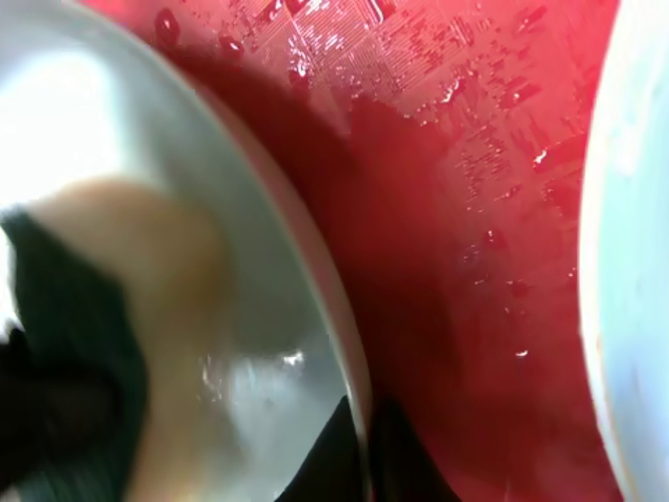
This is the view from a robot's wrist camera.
**Give me the depth of the spot at pixel (78,290).**
About 99 mm

**Can you tell me which is farther away, the spot at pixel (213,339) or the red tray floor at (470,209)?**
The spot at pixel (213,339)

**Say the depth of the spot at pixel (212,389).**
About 110 mm

**What distance is the spot at pixel (307,81) from the camera at?**
About 89 mm

**How far does the spot at pixel (314,204) lie from the point of view of this shot?**
About 95 mm

**How much deeper does the spot at pixel (25,45) sit in the image than the spot at pixel (402,318)?**
About 27 mm

